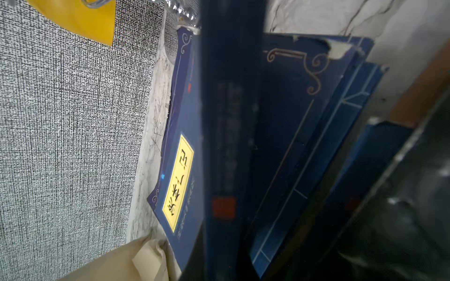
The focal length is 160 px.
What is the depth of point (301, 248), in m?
0.085
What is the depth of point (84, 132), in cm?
43.7
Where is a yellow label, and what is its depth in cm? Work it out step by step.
Pixel: (174, 199)
Edges: (168, 222), (188, 142)
Size in the image = √((188 - 168)² + (222 - 142)²) = 82 px
Real size ≈ 8.0 cm
Distance from the camera = focal length · real size / size in the image = 160 · 8.0 / 82 = 15.6 cm
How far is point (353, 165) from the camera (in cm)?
6.7
